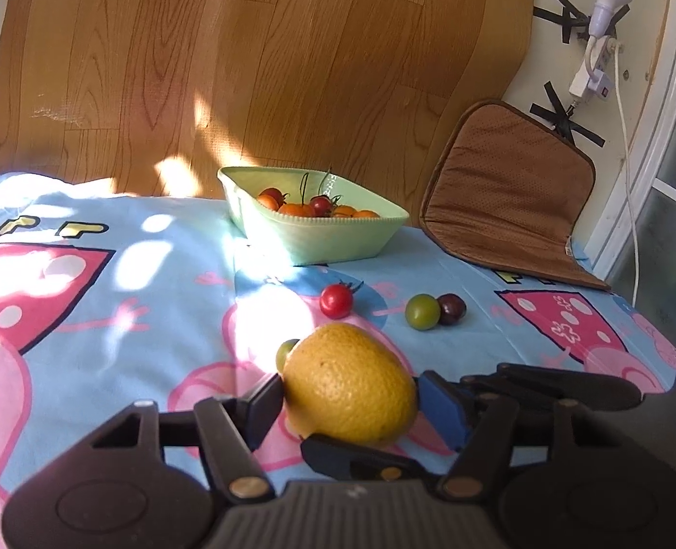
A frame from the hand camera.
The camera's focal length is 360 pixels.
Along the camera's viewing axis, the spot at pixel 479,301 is 0.360 m out.
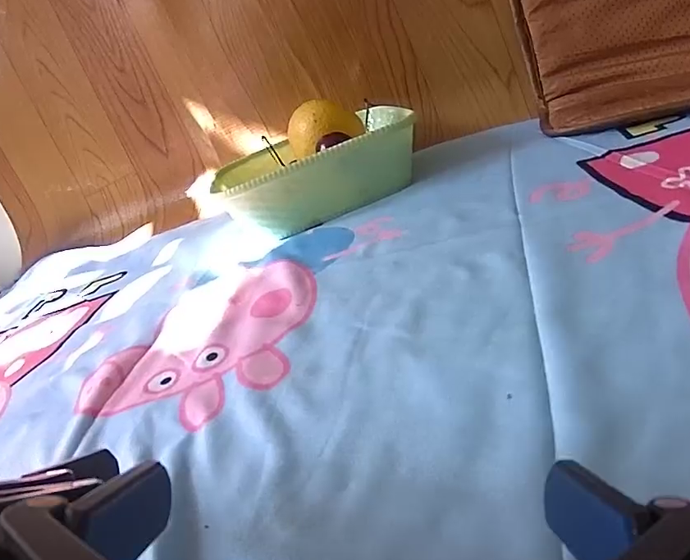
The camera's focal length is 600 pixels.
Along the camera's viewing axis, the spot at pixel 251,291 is 0.396 m out.
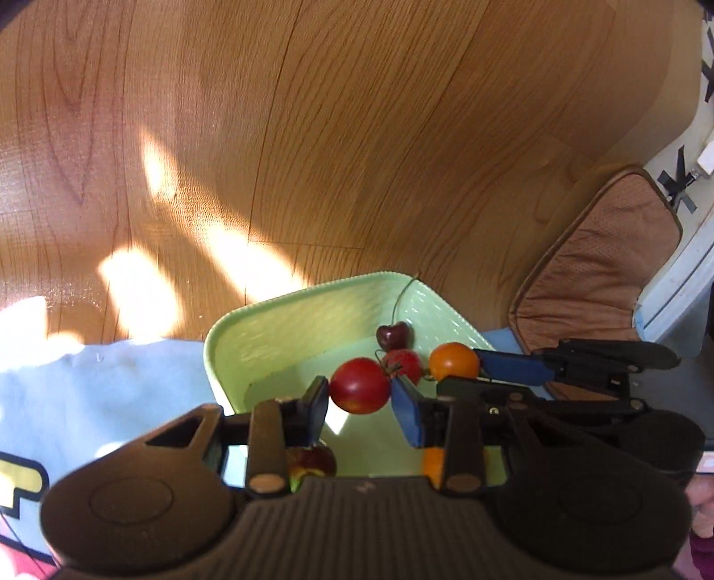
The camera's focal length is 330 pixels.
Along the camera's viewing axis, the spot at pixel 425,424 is 0.107 m out.
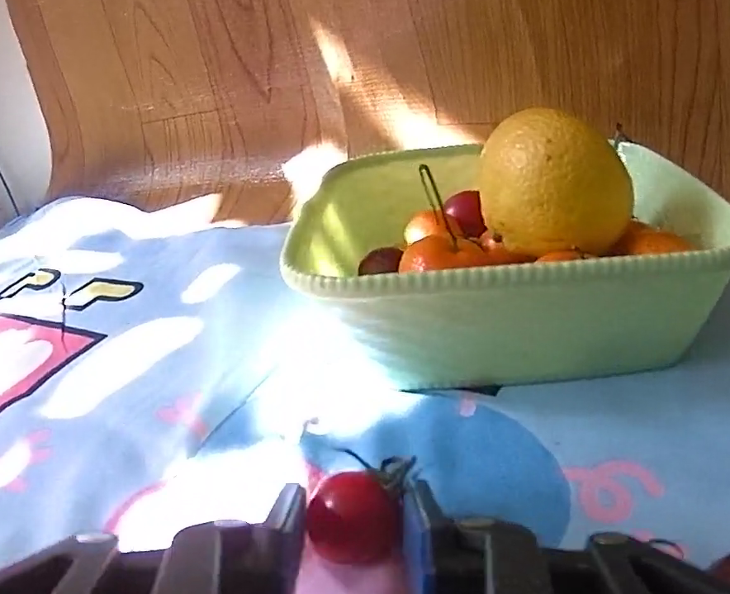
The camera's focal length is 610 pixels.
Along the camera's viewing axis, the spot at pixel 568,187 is 0.212 m out.
